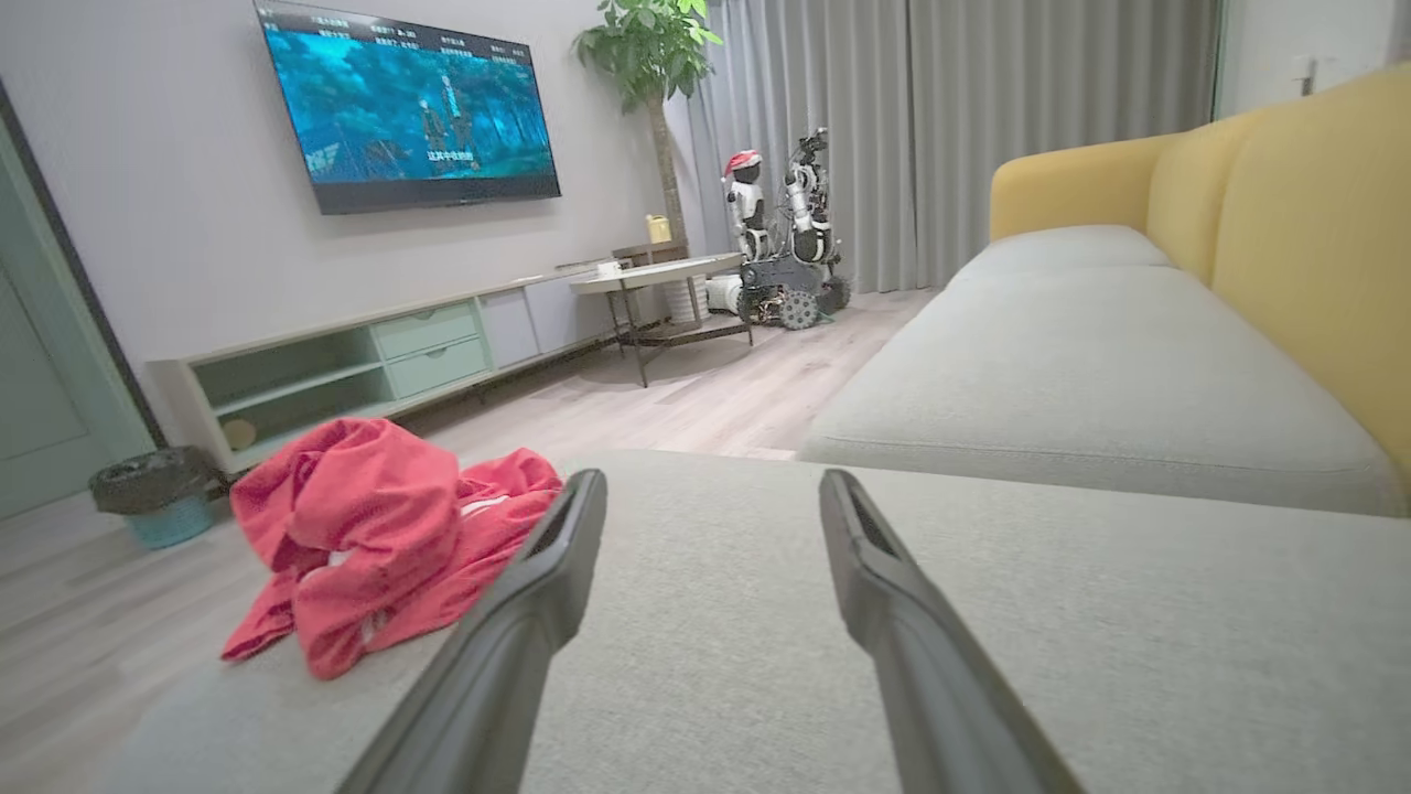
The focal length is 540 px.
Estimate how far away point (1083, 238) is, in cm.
188.7
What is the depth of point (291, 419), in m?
1.96
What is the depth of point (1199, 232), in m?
1.29
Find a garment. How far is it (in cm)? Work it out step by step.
Pixel: (369, 529)
Opposite edges: (362, 657), (408, 432)
Size in the image = sqrt((408 - 362)^2 + (657 - 432)^2) = 230 px
Real size: about 15.8 cm
Depth = focal length * real size / size in the image = 540 * 15.8 / 230 = 37.1 cm
